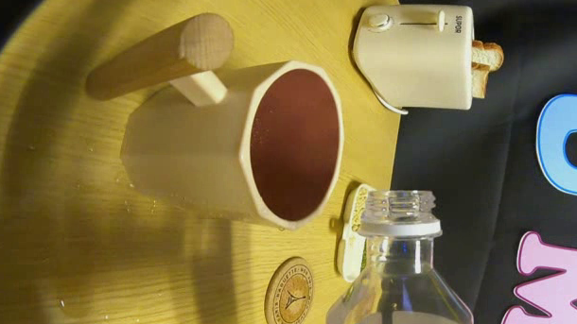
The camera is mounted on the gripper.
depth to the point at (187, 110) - 4 inches
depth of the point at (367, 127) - 19 inches
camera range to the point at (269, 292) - 9 inches
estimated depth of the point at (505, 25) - 24 inches
